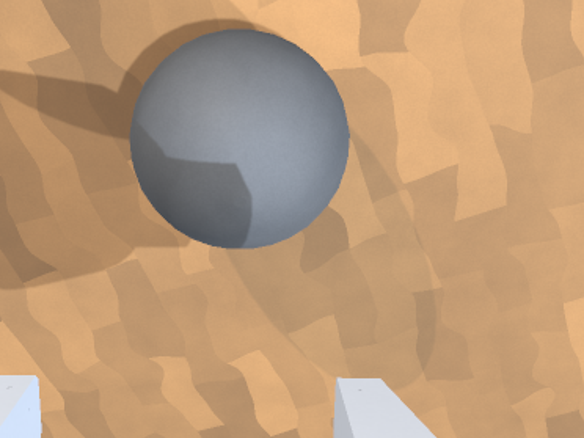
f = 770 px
Input: Please report how much more distance separates the camera from the surface at (489,335) than from the ball at (239,138). No need to be exact.
Output: 15 cm
Input: the depth at the surface at (333,305)? No need to be exact.
Output: 35 cm
Input: Which object has the greater depth, the surface at (476,99) or the surface at (316,330)?
Output: the surface at (316,330)
Input: How far from the camera would you say the surface at (184,321) is? No need to be exact.
Output: 35 cm
Input: Let me know the depth of the surface at (225,96). No need to be exact.
Output: 22 cm
Input: What's the range from the camera to the surface at (344,308)? No need to be exact.
Output: 35 cm
Input: How far do you reckon the surface at (184,321) is from the ball at (239,138)? No need to be exact.
Output: 15 cm
